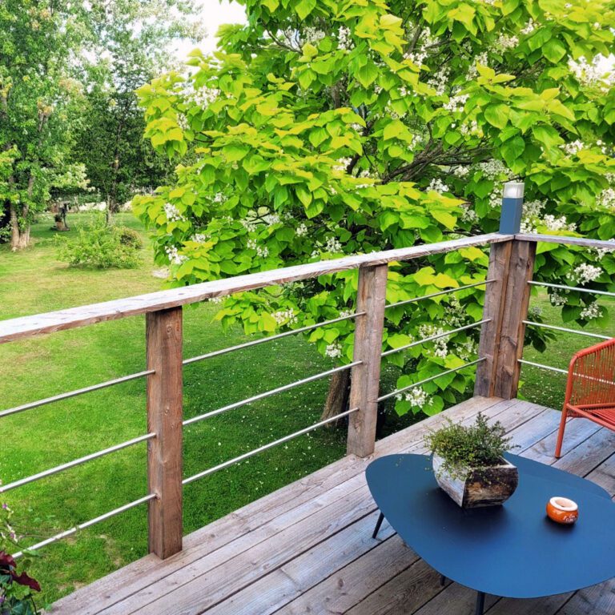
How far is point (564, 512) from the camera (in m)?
2.027
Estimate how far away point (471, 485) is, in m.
2.066
